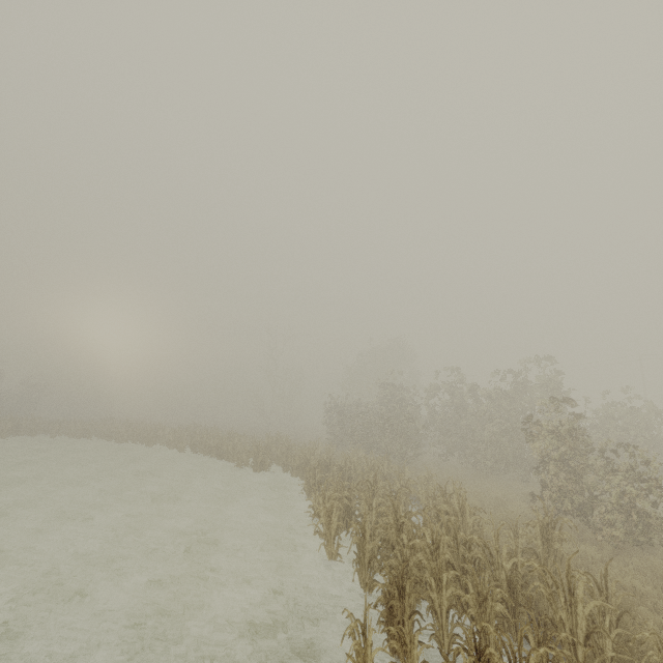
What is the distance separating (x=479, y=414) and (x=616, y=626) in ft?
50.7

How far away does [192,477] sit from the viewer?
64.8ft

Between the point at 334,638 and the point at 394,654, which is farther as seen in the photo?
the point at 334,638

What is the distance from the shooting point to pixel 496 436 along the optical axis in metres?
19.1

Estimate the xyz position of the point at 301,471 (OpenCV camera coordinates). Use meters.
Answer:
(-1.57, 7.47, 17.64)

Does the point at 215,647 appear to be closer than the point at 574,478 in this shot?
Yes

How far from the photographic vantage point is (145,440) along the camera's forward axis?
2695 centimetres

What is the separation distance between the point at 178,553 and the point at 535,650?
9565 mm

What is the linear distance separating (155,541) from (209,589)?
146 inches

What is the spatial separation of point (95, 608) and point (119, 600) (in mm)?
456

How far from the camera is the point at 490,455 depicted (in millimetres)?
19641

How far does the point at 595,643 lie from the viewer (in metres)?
4.89

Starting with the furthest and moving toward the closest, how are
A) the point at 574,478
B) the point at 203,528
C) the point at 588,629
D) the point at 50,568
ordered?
the point at 203,528 → the point at 574,478 → the point at 50,568 → the point at 588,629

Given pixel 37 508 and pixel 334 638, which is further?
pixel 37 508

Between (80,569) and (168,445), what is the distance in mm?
18968

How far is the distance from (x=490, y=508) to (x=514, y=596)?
8.96 meters

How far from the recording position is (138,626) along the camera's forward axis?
21.6 feet

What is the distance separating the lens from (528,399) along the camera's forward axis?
19.7 meters

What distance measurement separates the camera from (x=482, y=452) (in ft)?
63.7

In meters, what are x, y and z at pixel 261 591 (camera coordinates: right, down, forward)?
(-1.68, 6.25, 7.98)

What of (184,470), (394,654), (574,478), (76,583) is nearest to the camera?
(394,654)

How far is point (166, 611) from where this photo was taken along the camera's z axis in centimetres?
710

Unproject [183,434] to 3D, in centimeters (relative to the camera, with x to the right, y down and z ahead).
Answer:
(-1210, 845, 2717)
